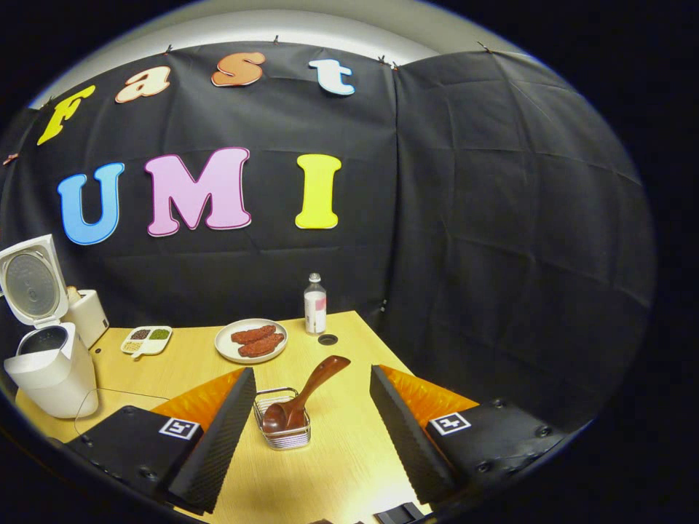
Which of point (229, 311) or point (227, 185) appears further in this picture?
point (229, 311)

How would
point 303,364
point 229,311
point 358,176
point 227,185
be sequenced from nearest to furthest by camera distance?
point 303,364 → point 227,185 → point 229,311 → point 358,176

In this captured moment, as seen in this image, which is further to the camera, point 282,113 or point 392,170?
point 392,170

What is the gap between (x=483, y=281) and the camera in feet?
2.40

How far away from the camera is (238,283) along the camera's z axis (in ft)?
2.36

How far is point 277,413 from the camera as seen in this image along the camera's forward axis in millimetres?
253

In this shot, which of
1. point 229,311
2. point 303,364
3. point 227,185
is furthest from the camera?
point 229,311

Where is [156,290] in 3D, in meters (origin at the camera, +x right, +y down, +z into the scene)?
(-0.636, 0.108, 0.575)

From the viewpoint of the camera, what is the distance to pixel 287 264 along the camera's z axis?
79.3 cm

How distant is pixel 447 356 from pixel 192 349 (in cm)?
90.2

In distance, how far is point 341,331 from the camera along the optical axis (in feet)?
2.08

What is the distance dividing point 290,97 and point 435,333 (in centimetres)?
118.8

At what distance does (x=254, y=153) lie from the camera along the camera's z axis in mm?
645

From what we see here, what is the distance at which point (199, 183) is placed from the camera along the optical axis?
22.79 inches

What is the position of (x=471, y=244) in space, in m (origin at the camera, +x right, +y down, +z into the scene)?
(0.446, -0.074, 0.763)

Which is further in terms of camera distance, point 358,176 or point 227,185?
point 358,176

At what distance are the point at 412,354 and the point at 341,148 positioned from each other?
1011 millimetres

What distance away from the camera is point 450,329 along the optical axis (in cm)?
82.3

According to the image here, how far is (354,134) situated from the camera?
2.682ft

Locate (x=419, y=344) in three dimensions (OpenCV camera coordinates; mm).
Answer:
(315, 395, 921)

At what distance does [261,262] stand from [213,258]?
0.16 meters

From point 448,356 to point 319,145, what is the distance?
1.04 m

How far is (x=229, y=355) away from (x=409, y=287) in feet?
2.45
